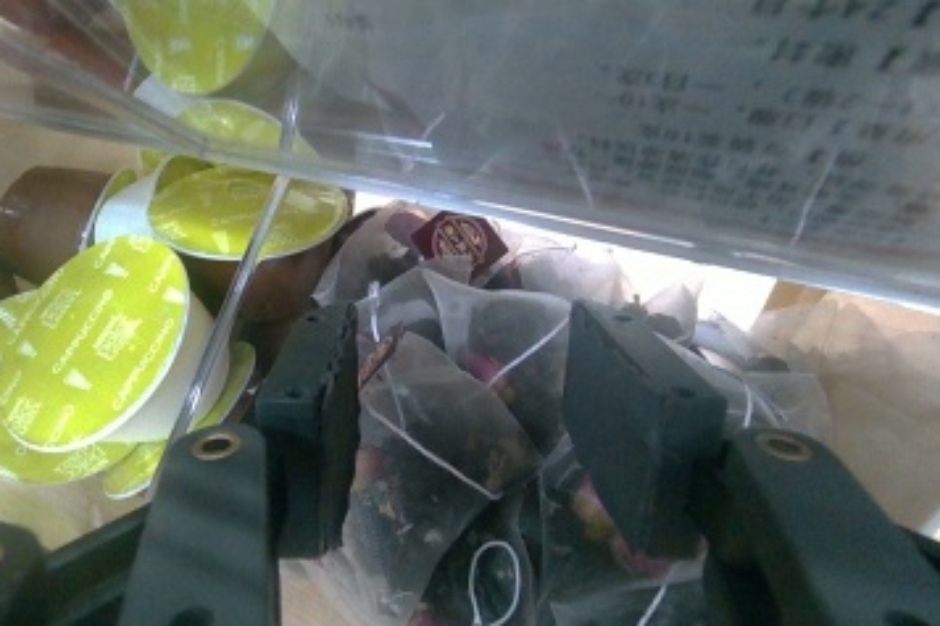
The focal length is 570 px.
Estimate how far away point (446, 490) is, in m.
0.126
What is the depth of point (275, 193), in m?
0.125
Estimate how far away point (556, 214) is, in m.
0.072
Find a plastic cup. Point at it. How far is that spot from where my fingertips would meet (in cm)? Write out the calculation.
Where the fingertips would meet: at (460, 348), depth: about 11.2 cm
Plastic cup: at (48, 203), depth: about 17.7 cm
Ahead = object depth - fingertip depth = 17.7 - 11.2 = 6.5 cm
Right of the fingertips: about -12.3 cm
Down from the fingertips: about -4.1 cm
Total distance = sqrt(ahead^2 + right^2 + down^2) = sqrt(6.5^2 + (-12.3)^2 + (-4.1)^2) = 14.5 cm
